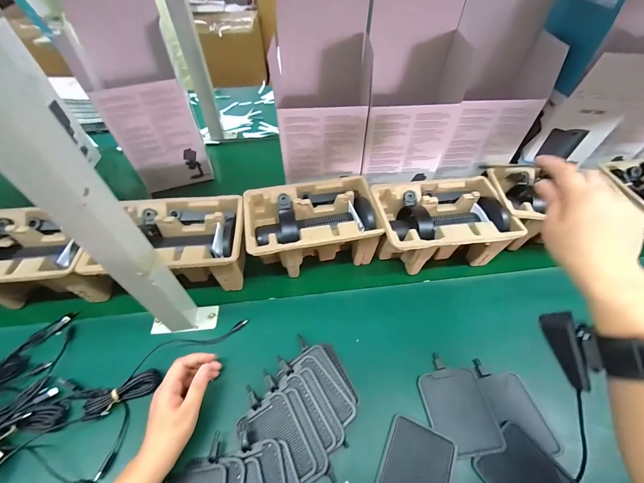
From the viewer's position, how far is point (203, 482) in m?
0.34

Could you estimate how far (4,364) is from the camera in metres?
0.40

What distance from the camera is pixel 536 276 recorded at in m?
0.47

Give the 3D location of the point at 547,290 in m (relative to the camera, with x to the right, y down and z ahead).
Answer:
(0.354, 0.077, 0.444)

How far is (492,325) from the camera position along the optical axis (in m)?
0.45

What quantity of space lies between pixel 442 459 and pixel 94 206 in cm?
46.8

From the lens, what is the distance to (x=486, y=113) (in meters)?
0.49

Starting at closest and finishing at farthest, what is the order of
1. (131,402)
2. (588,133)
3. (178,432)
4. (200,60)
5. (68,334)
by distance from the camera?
(178,432), (131,402), (68,334), (588,133), (200,60)

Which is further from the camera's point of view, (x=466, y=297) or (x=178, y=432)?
(x=466, y=297)

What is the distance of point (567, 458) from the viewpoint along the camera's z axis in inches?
13.02

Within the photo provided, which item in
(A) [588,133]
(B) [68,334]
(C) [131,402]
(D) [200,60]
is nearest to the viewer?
(C) [131,402]

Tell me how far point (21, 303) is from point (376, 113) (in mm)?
682

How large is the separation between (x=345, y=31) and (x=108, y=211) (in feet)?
1.62

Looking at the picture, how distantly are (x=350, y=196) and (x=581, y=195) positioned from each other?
312 millimetres

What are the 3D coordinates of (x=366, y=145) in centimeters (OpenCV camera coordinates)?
(8.1, -17.5, 51.4)

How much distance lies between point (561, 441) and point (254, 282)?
0.49 metres

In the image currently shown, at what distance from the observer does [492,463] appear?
340 mm

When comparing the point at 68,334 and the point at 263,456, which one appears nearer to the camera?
the point at 263,456

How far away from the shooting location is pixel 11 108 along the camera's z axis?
8.30 inches

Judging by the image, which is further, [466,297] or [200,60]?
[200,60]

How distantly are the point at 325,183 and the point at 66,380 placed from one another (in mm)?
499

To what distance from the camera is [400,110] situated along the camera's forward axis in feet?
1.51

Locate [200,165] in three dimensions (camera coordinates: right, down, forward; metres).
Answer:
(-0.279, -0.175, 0.647)
